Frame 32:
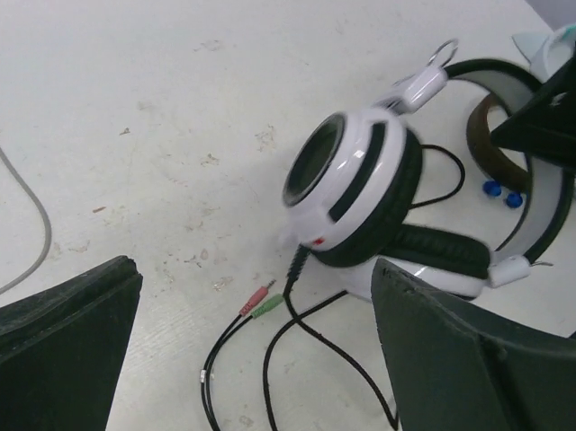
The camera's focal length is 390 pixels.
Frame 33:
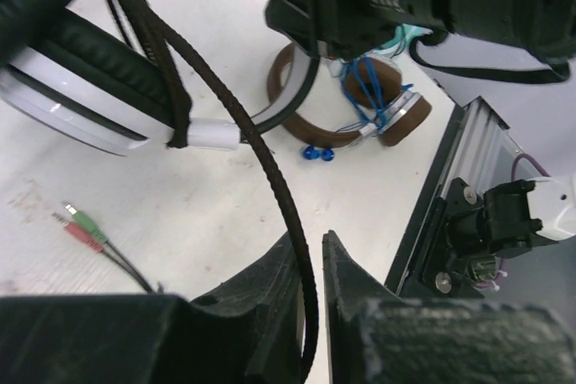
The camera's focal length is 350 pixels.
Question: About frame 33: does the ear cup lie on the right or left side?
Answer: Left

